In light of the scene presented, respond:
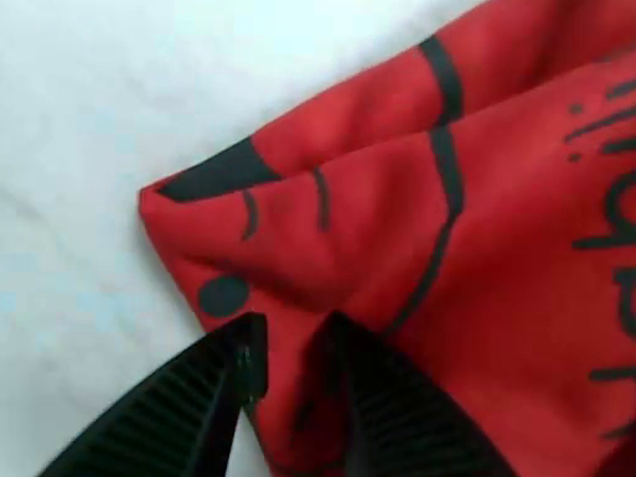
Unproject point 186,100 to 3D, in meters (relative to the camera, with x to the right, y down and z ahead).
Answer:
(-0.027, -0.028, 0.115)

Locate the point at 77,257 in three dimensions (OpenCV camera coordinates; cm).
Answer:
(-5.2, 0.4, 11.9)

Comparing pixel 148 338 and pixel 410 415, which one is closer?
pixel 410 415

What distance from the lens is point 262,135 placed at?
0.113m

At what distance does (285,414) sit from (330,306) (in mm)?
27

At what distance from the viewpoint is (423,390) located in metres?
0.100

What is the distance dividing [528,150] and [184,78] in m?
0.067

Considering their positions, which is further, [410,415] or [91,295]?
[91,295]

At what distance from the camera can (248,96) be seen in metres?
0.116

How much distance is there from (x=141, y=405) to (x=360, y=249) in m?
0.049

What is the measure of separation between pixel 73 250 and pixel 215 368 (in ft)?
0.137

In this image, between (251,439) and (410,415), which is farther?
(251,439)

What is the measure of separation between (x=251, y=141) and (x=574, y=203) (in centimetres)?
6.1

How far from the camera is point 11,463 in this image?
12.9cm

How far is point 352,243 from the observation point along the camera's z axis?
0.364ft

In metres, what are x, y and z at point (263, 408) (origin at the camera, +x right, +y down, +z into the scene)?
(-0.012, 0.038, 0.125)

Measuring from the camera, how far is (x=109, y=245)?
0.120 meters

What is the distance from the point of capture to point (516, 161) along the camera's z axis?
0.102 metres

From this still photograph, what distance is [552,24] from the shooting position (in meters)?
0.106

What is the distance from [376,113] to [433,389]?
53mm

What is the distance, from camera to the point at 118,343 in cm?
12.3
